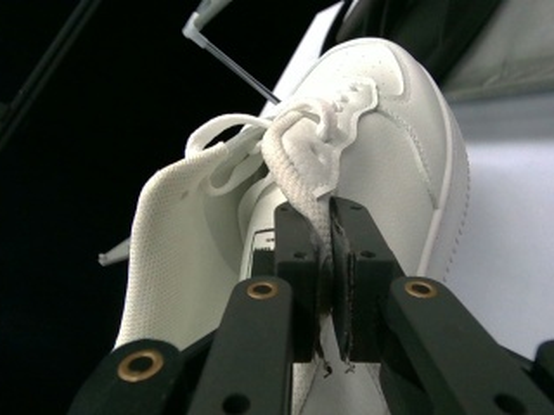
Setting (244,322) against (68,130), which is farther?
(68,130)

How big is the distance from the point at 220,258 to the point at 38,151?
1103mm

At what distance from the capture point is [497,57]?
0.992 feet

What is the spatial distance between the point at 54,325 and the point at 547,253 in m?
1.26

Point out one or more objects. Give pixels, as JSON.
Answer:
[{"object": "flat white lace", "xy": [310, 185]}]

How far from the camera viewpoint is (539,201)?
22.8 centimetres

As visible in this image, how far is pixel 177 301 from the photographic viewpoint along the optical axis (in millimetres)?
133

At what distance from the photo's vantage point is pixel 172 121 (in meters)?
1.22

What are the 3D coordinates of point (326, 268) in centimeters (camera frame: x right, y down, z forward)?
(1.3, 1.6, 9.7)

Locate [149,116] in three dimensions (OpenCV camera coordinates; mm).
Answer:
(-397, -285, 1183)

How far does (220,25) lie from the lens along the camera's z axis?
3.929ft

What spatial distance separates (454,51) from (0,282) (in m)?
1.21

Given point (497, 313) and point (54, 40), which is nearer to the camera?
point (497, 313)

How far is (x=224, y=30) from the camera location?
1.20 metres

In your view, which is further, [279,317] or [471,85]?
[471,85]

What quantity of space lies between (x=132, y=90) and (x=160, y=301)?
115.8 cm

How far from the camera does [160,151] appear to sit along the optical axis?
1216 millimetres

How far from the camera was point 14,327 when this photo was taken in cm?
106.9
